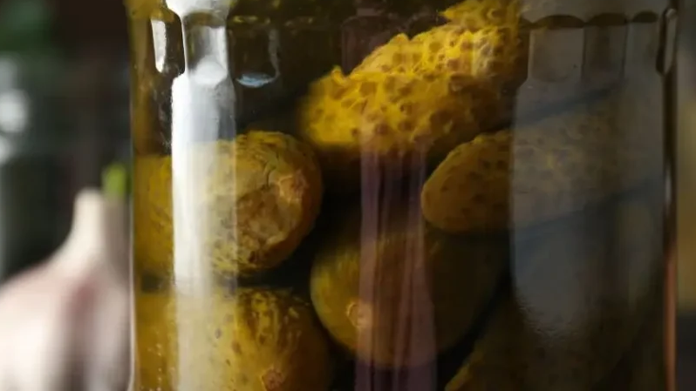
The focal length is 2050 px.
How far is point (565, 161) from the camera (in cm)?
33.9
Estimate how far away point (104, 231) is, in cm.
45.9
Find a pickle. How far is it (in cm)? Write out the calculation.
Location: (548, 165)
Endpoints: (425, 209), (662, 125)
Size in pixels = √((662 - 425)² + (209 - 125)²) = 251 px
Actual size ≈ 4.2 cm
Depth = focal length × actual size / size in pixels = 2050 × 4.2 / 251 = 34.3 cm
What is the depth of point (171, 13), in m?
0.356
